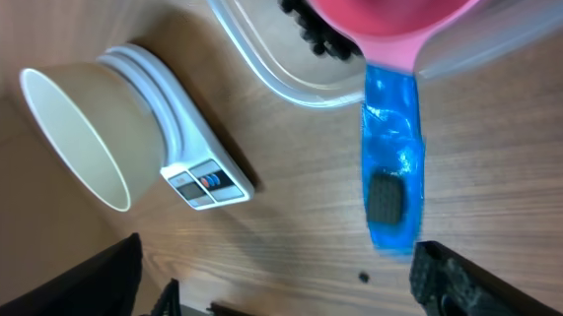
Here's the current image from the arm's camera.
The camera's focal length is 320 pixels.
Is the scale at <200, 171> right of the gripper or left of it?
left

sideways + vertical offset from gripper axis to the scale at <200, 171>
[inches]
3.8 in left, 4.6 in down

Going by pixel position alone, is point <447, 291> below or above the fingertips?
below

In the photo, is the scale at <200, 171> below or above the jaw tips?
above

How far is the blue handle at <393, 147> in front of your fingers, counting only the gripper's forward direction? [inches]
~1.3 in

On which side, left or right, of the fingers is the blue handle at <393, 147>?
right

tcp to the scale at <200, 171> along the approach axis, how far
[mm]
~248 mm

